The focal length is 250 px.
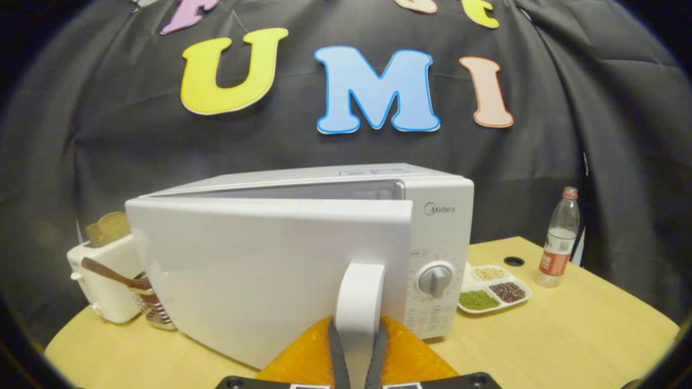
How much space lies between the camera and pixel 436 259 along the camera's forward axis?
0.26 metres

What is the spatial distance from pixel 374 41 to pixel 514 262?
2.764ft

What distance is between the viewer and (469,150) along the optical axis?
700 millimetres

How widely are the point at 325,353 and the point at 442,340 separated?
32.0 centimetres

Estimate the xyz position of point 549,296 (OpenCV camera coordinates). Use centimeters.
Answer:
(42.1, 23.4, 33.7)

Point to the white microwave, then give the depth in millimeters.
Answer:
(439, 221), 252 millimeters

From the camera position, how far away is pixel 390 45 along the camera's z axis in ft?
2.13

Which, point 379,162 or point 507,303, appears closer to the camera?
point 507,303

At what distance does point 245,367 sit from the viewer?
25.2 cm

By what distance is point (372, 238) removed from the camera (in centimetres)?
13.3

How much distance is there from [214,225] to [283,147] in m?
0.52

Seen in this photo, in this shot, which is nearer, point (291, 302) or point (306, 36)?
point (291, 302)

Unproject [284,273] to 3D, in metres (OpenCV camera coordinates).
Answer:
(-0.041, 0.058, 0.151)

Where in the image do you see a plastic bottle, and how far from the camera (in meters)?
[555,236], 0.356 meters

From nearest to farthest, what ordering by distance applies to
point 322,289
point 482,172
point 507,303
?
point 322,289 < point 507,303 < point 482,172

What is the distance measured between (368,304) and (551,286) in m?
0.53

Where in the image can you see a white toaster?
[104,285]

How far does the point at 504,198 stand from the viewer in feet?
2.32

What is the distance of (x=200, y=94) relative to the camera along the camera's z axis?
22.97 inches

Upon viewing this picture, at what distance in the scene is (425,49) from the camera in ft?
2.16
